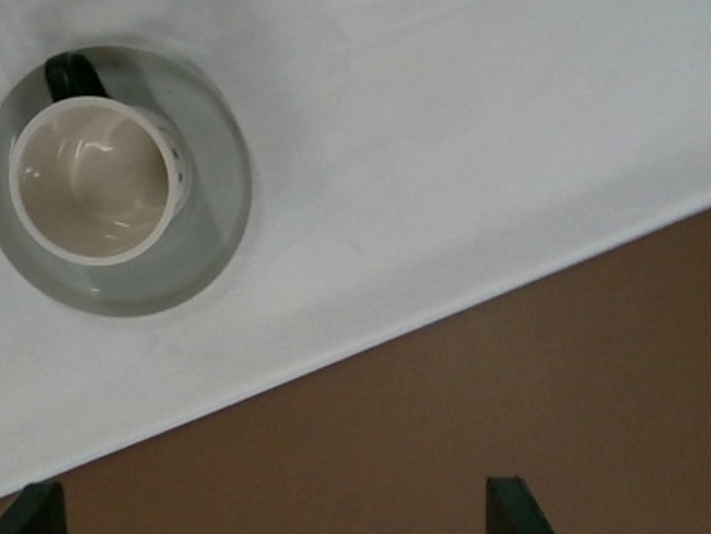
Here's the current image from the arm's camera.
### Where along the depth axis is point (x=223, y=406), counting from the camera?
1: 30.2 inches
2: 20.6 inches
2

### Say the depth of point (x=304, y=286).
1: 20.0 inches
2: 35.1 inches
1

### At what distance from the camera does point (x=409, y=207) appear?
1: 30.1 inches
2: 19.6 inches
2

